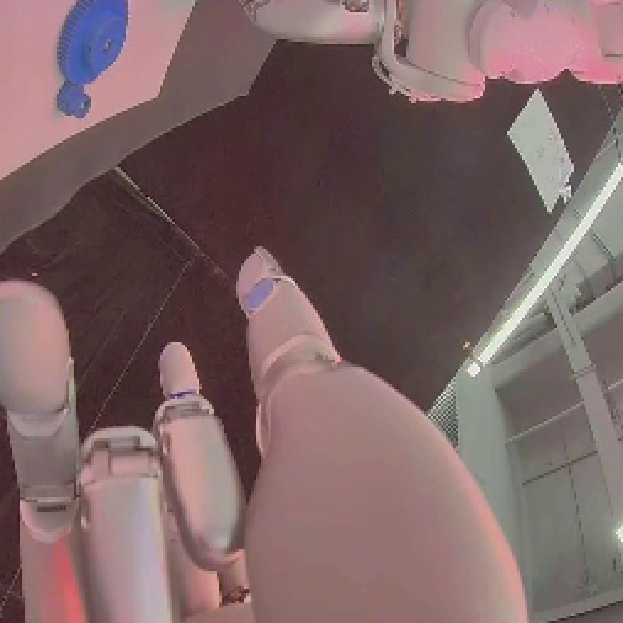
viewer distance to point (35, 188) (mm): 223
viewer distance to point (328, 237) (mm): 1051
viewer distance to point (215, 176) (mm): 966
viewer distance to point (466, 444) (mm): 1944
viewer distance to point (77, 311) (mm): 668
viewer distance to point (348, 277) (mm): 1089
